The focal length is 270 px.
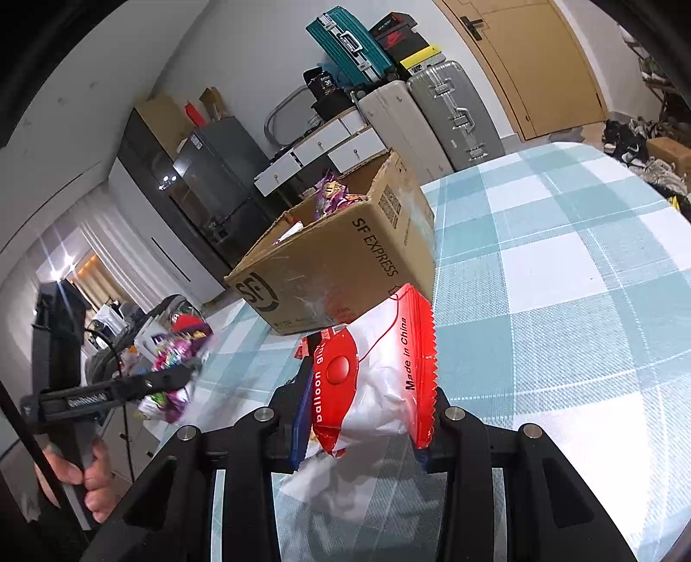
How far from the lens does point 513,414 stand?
0.380 feet

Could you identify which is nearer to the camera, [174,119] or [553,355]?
[553,355]

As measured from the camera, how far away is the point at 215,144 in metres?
1.70

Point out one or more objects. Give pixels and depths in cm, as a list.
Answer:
- red-and-white balloon packet (380, 368): 8.9 cm

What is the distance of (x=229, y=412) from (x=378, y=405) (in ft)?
0.90

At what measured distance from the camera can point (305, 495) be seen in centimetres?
14.5

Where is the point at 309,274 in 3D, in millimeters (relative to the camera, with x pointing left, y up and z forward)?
(41, 21, 226)

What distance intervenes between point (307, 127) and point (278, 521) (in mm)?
2353

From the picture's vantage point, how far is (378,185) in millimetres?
183

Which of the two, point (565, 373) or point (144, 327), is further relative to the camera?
point (144, 327)

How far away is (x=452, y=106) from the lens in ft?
3.82

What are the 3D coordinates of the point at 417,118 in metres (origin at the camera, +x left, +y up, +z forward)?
(-0.354, 1.071, 1.285)

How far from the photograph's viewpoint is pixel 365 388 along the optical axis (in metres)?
0.09

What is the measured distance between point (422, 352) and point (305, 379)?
0.152ft

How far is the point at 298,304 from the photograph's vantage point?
0.26 m

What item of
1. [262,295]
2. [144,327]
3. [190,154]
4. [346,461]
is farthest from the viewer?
[190,154]

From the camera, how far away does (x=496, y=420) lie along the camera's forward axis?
0.12 m

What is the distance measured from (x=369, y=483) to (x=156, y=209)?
3.47 meters
